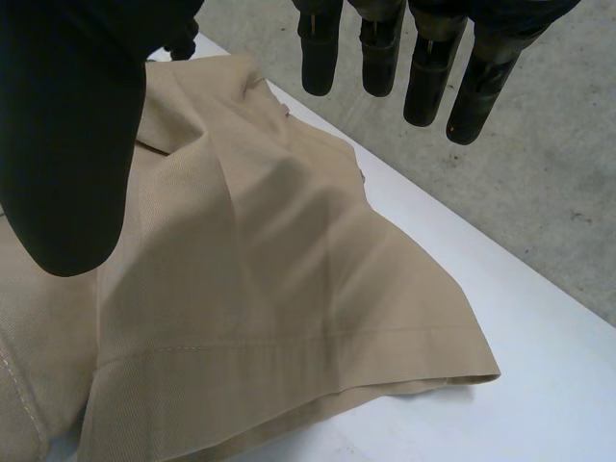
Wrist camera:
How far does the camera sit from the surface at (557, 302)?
57.8 cm
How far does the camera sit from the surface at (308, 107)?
75.9 cm
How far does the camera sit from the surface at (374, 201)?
56.9 cm
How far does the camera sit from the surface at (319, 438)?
30.7 cm
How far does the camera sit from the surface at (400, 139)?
68.7 cm
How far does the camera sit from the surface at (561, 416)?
41.8 cm
